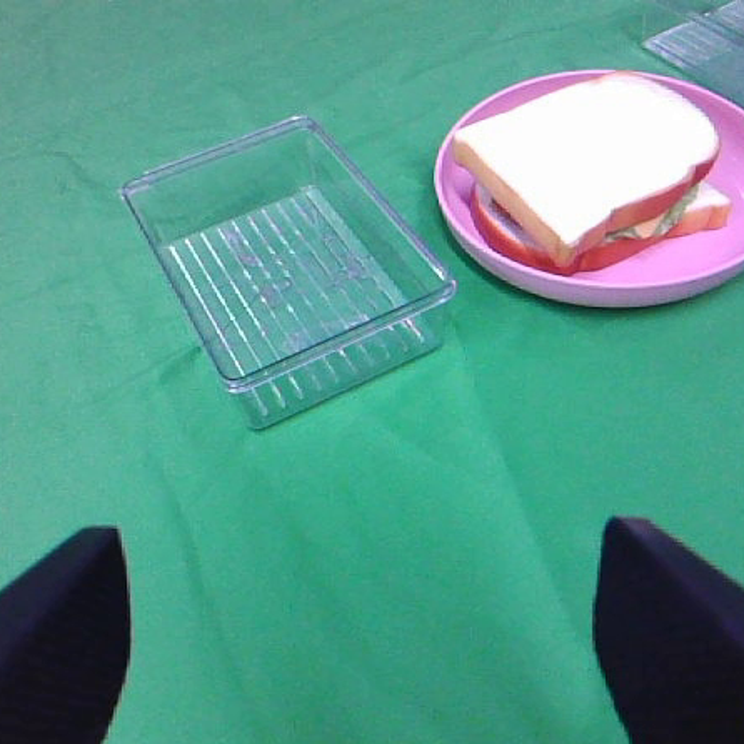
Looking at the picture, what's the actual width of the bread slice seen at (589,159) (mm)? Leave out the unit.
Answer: 135
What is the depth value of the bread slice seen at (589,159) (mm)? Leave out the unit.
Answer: 485
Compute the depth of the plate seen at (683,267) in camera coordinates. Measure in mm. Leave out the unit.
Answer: 484
